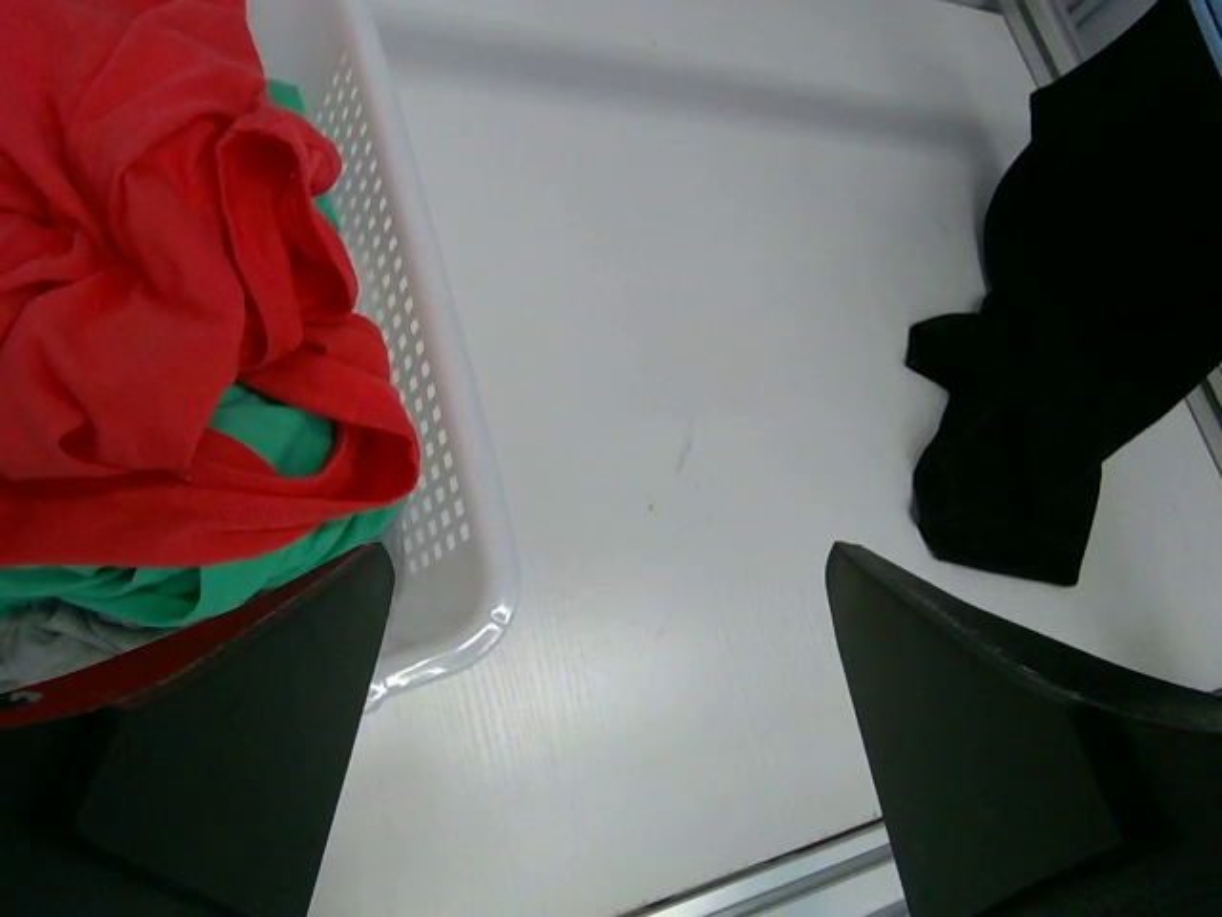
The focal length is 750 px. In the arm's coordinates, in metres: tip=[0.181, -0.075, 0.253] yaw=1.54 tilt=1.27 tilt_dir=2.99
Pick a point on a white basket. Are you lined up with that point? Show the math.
White basket: at (449, 440)
Where the gripper would land if lowered vertically: (471, 646)
Gap right in the image ≈ -0.014 m
Gap up in the image ≈ 0.084 m
Image right, in the arm's axes = (cos(yaw), sin(yaw)) = (cos(1.54), sin(1.54)) = (0.031, 1.000)
Image up, in the arm's axes = (-sin(yaw), cos(yaw)) = (-1.000, 0.031)
Move = gap right × image right + gap up × image up = -0.014 × (0.031, 1.000) + 0.084 × (-1.000, 0.031) = (-0.084, -0.011) m
Target = tip + move = (0.181, -0.075) + (-0.084, -0.011) = (0.097, -0.086) m
Distance to move = √((-0.084)² + (-0.011)²) = 0.085 m
Lined up (within 0.02 m)? 0.085 ≥ 0.02, so no
